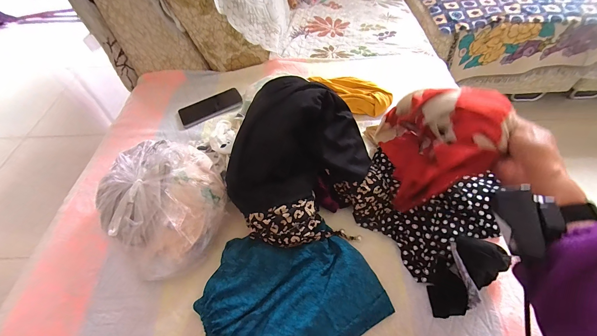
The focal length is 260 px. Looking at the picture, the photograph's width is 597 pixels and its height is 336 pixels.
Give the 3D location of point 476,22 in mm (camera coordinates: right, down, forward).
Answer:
(655, -534, 942)

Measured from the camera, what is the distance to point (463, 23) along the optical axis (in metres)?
0.936

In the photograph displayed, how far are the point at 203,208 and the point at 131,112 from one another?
1.467 ft

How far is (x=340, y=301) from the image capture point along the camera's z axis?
37.8 centimetres

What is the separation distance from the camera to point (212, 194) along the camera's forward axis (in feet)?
1.381

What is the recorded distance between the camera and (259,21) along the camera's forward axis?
71.1 cm

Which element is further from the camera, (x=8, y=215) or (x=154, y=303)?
(x=8, y=215)

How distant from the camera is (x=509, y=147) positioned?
1.044 ft

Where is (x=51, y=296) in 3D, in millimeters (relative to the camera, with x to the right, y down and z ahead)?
(-424, 221, 441)

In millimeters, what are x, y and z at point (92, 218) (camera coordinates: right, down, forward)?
(-387, 95, 483)

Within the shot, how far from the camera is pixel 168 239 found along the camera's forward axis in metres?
0.403

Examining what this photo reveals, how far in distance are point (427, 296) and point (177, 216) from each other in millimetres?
408

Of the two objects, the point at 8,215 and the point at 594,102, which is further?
the point at 594,102

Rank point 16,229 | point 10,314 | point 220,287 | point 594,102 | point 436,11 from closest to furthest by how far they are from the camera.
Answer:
point 220,287 < point 10,314 < point 436,11 < point 16,229 < point 594,102

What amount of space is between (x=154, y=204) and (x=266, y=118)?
0.222 meters

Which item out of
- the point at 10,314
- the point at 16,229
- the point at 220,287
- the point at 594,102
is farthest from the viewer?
the point at 594,102

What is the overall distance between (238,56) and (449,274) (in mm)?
726

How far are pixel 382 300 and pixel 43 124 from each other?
176.3 centimetres

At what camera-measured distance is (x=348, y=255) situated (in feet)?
1.337

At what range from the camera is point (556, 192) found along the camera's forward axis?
263 mm

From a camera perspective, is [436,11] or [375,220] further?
[436,11]

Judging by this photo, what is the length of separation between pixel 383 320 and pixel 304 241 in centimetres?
16.4

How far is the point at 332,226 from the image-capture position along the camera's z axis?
45.9cm
